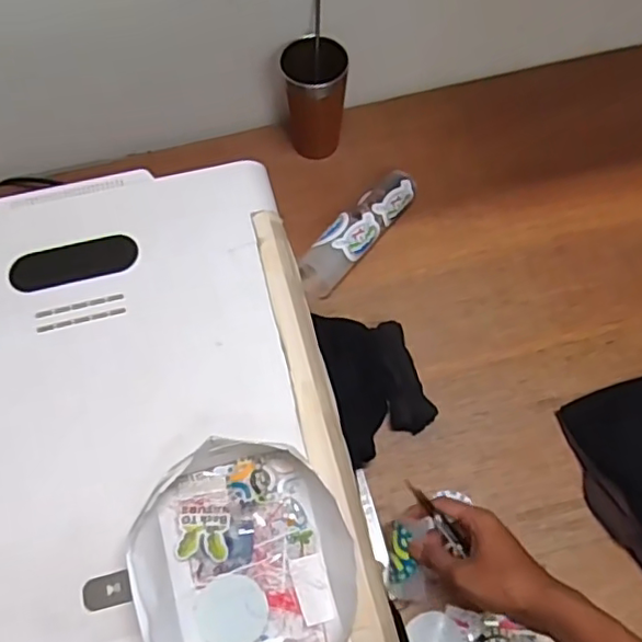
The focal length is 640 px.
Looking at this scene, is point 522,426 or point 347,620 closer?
point 347,620

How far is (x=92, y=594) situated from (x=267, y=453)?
0.572 feet

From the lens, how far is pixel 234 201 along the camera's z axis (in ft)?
2.133

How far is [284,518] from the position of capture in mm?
521

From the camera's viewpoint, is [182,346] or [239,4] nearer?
[182,346]

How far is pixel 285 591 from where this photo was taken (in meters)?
0.499

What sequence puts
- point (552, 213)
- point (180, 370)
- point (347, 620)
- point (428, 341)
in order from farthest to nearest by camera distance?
point (552, 213) > point (428, 341) > point (180, 370) > point (347, 620)

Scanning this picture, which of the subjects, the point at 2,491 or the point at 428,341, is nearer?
the point at 2,491

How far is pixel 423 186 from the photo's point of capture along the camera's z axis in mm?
884

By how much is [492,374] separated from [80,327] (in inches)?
18.02

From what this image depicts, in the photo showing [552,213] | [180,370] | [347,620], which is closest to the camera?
[347,620]

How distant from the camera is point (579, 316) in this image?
80.5 cm

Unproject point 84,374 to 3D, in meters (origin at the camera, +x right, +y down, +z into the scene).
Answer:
(-0.216, 0.049, 0.587)

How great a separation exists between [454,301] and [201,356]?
1.130ft

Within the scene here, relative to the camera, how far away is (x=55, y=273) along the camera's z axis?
24.53 inches

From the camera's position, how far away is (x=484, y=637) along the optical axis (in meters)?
0.640

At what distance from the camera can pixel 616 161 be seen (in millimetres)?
891

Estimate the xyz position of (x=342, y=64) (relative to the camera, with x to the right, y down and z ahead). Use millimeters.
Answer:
(26, -316, 789)

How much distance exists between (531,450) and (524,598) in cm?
22.6

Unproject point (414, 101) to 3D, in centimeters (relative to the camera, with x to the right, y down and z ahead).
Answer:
(13.7, -32.2, 94.0)

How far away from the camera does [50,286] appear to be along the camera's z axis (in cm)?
61.9

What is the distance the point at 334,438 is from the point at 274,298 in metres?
0.144

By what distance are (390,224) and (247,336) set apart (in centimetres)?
31.4
